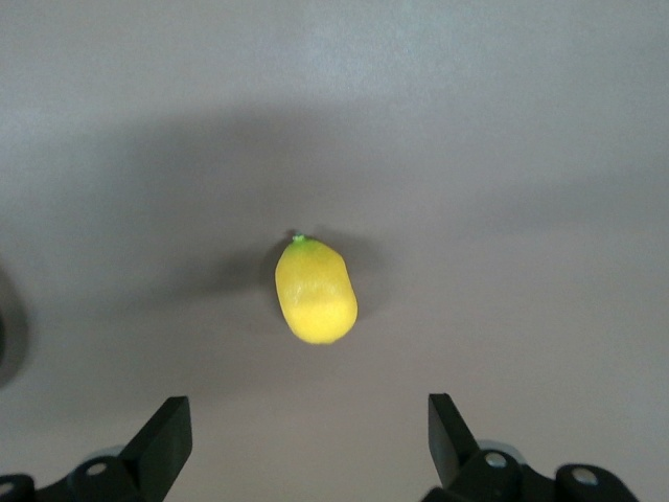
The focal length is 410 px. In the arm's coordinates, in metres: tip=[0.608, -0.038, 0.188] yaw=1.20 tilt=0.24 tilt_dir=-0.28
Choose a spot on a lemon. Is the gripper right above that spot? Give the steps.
Lemon: pixel (315, 290)
Going straight down, the gripper lands at: (315, 261)
Offset right in the image: about -0.002 m
Offset up in the image: about -0.018 m
Image right, in the arm's axes = (cos(yaw), sin(yaw)) = (cos(1.20), sin(1.20)) = (0.362, 0.932)
Image up, in the arm's axes = (-sin(yaw), cos(yaw)) = (-0.932, 0.362)
Move = offset right * image right + offset up * image up = -0.002 * (0.362, 0.932) + (-0.018) * (-0.932, 0.362) = (0.016, -0.008) m
Goal = tip + move = (0.608, -0.038) + (0.016, -0.008) = (0.624, -0.046) m
Length of the move = sqrt(0.016^2 + (-0.008)^2) = 0.018 m
Lined up (within 0.02 m)? 0.018 < 0.02, so yes
